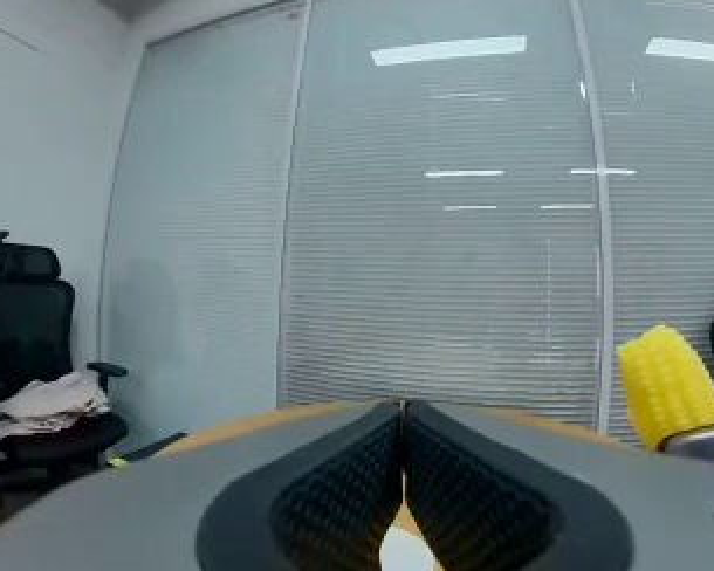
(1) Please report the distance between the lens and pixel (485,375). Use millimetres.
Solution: 1029 millimetres
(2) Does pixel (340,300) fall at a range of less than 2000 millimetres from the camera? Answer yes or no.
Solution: Yes
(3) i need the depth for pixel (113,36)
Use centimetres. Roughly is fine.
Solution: 156 centimetres
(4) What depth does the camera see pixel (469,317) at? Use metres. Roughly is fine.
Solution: 1.05 metres
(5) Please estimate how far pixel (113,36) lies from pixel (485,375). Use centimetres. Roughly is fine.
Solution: 254 centimetres
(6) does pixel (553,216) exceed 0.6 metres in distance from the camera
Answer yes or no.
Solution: Yes
